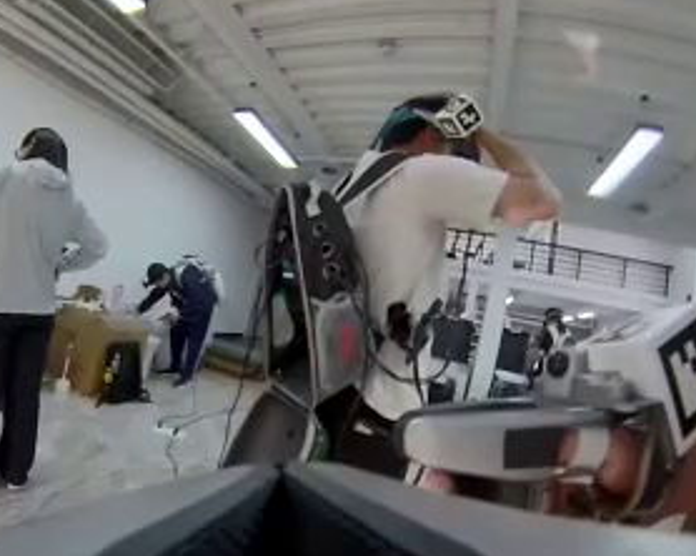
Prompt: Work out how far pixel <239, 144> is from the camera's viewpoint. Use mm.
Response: Estimated at 4002 millimetres.

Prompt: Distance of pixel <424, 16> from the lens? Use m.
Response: Around 2.012 metres.

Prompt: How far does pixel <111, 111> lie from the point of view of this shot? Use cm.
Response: It's 279.1 centimetres away.

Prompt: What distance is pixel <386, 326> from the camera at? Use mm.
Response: Estimated at 767 millimetres.

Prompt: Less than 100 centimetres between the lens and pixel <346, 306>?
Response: Yes.

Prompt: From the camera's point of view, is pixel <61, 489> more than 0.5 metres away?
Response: Yes.

